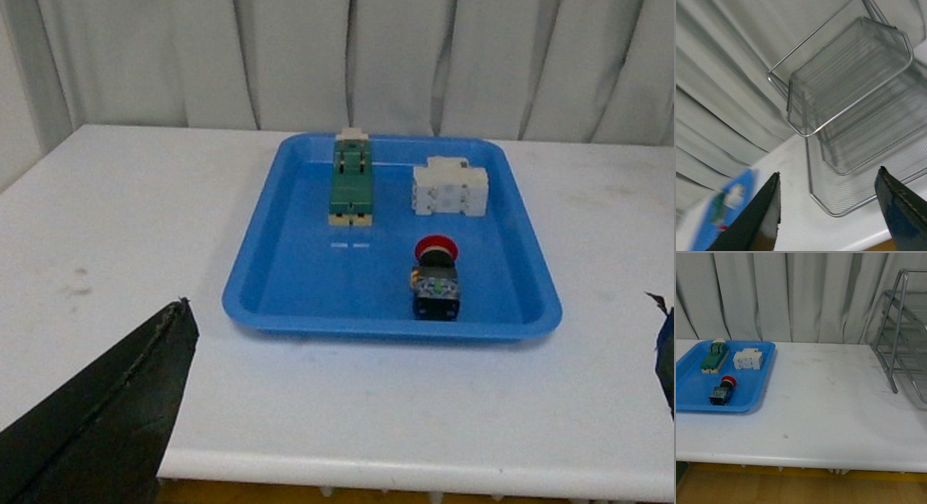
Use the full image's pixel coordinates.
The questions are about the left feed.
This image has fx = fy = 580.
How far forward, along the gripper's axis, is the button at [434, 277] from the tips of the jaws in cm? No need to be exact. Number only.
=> 29
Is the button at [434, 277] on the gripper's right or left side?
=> right
